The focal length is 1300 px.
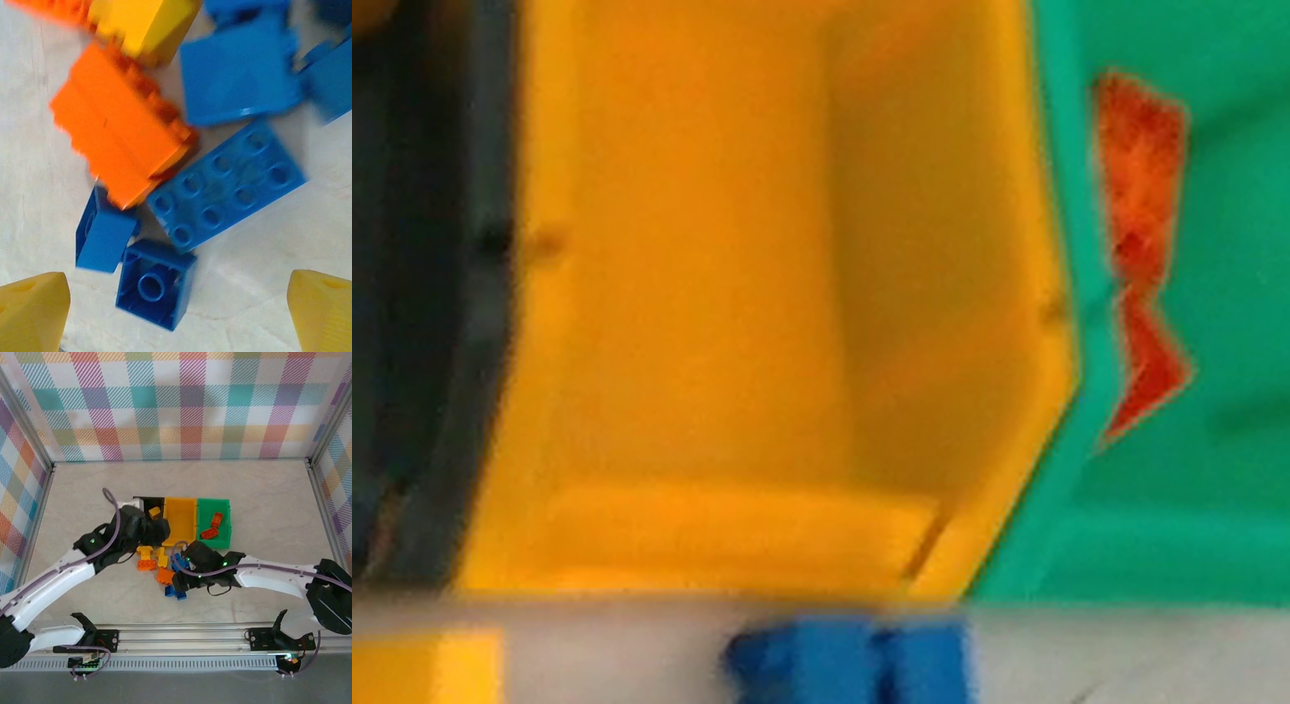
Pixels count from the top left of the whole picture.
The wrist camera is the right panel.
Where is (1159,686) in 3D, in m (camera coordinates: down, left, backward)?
(0.092, -0.093, -0.370)

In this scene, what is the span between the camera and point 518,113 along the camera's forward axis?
0.776 ft

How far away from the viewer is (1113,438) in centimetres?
38.2

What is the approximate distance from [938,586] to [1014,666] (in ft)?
0.194

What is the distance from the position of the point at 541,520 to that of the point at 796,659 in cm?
6.9

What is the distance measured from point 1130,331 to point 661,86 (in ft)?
0.479

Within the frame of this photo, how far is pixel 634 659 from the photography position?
0.985ft

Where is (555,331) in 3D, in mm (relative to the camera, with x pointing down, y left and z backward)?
(-4, 47, -228)

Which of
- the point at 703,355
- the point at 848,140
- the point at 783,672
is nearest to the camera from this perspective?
the point at 783,672

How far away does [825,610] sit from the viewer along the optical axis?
31.6cm

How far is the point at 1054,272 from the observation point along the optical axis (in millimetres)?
288

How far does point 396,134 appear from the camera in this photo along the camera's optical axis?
0.985 ft

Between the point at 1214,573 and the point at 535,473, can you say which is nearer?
the point at 535,473

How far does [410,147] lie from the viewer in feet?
0.933

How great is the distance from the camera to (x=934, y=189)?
318mm

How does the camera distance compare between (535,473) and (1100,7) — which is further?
(1100,7)

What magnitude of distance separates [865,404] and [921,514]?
1.94 inches
